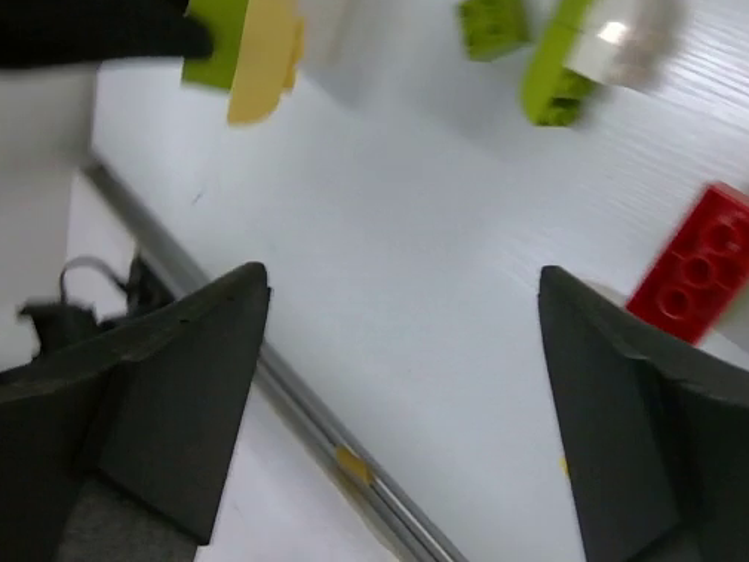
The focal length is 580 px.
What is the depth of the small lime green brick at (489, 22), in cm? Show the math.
Real span ≈ 3.4 cm
Opposite edges: (462, 30), (525, 14)
Span in pixels = √((525 - 462)² + (30 - 14)²) = 65 px
Distance = focal length · real span / span in pixels = 580 · 3.4 / 65 = 30.3 cm
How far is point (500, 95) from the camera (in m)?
0.326
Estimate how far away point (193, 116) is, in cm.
55.5
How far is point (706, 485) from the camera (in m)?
0.061
